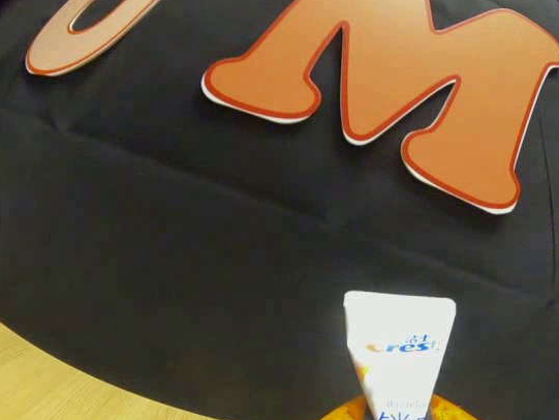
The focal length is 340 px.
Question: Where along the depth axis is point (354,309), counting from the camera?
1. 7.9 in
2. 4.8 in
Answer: 2

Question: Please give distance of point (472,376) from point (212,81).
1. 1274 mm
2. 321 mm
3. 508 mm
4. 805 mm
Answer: 3

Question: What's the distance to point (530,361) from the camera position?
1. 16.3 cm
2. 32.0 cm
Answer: 2

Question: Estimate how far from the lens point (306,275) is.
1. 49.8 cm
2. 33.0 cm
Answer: 2

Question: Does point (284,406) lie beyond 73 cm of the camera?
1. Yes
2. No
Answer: 2

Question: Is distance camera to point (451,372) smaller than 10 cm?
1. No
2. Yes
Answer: 1

